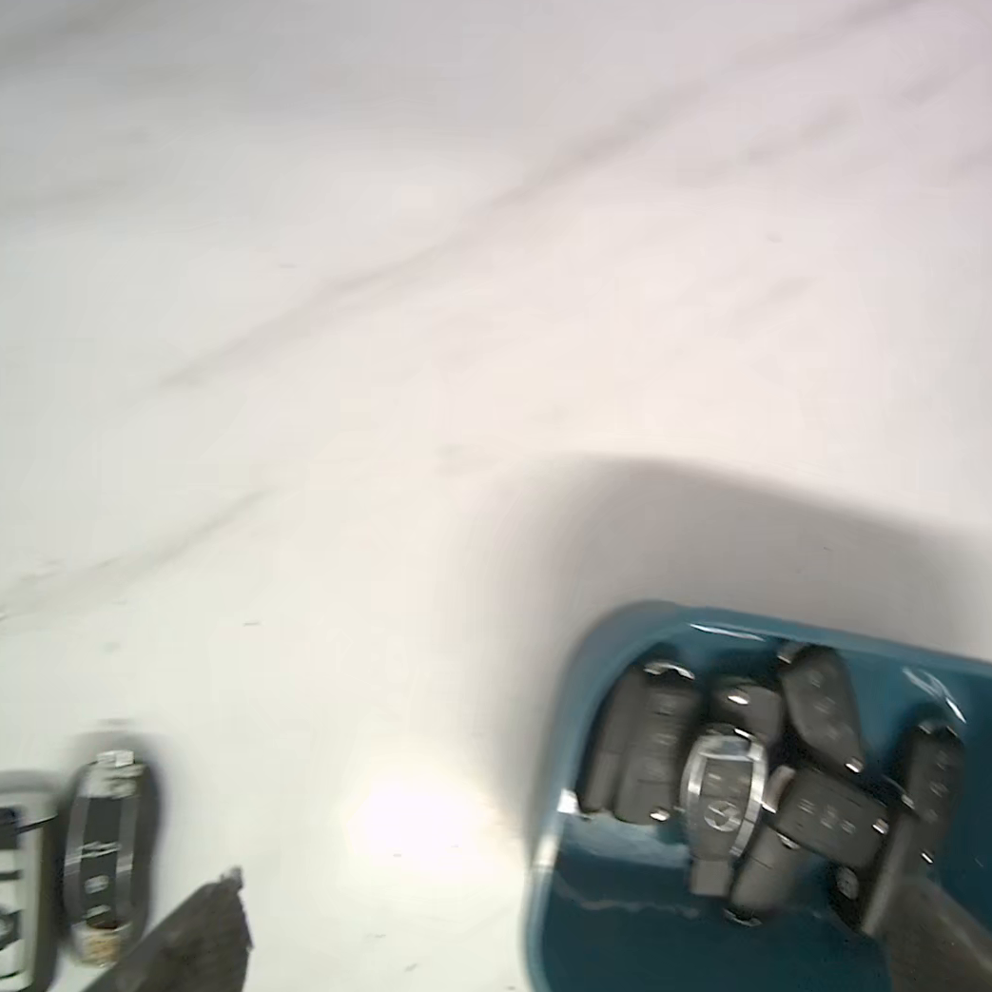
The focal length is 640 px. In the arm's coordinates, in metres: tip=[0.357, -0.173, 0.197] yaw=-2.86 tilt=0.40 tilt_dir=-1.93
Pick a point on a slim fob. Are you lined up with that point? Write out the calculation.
Slim fob: at (723, 778)
Spot straight below the gripper: (437, 604)
Error right in the picture ≈ 0.118 m
Error up in the picture ≈ -0.072 m
Picture right, in the arm's axes = (cos(yaw), sin(yaw)) = (cos(-2.86), sin(-2.86)) = (-0.961, -0.278)
Picture up, in the arm's axes = (-sin(yaw), cos(yaw)) = (0.278, -0.961)
Move = error right × picture right + error up × picture up = 0.118 × (-0.961, -0.278) + (-0.072) × (0.278, -0.961) = (-0.133, 0.036) m
New position = tip + move = (0.357, -0.173) + (-0.133, 0.036) = (0.224, -0.137) m
Distance to move = √((-0.133)² + 0.036²) = 0.138 m
Lined up (within 0.02 m)? 0.138 ≥ 0.02, so no
